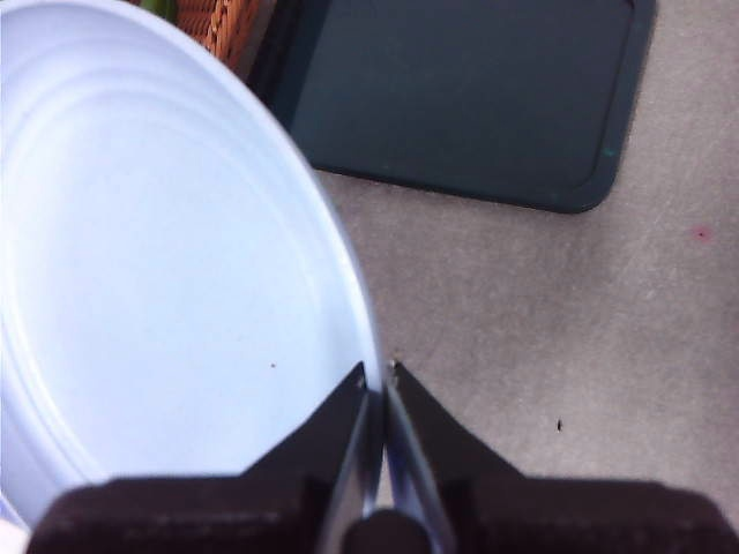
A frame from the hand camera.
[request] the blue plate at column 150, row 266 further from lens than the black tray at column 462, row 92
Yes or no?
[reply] No.
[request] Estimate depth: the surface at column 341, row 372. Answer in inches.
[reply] 5.9 inches.
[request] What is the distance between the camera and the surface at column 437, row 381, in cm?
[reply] 31.1 centimetres.
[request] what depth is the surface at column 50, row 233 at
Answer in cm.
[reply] 18.3 centimetres.
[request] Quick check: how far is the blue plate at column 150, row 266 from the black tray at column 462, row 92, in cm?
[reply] 25.3 centimetres.
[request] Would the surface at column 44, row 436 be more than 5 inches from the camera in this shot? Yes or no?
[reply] Yes.
